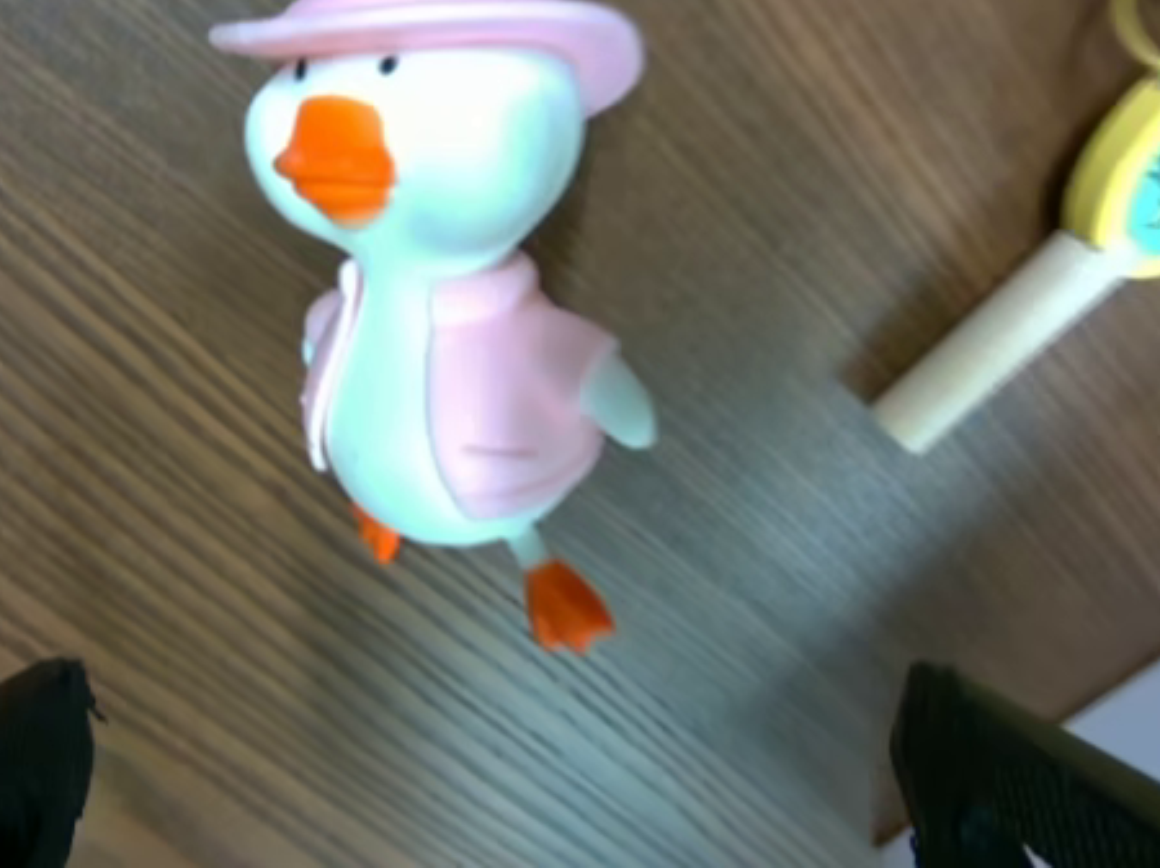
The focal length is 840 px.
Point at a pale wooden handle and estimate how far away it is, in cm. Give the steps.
Position in the image: (1073, 274)
Opposite edges: (979, 310), (1025, 362)
Size in the image = √((1025 − 979)² + (362 − 310)²) = 69 px
True size ≈ 1.4 cm
Distance = focal length × true size / size in the image = 840 × 1.4 / 69 = 17.0 cm
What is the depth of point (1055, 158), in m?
0.171
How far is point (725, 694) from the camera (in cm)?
23.0
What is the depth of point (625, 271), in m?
0.175
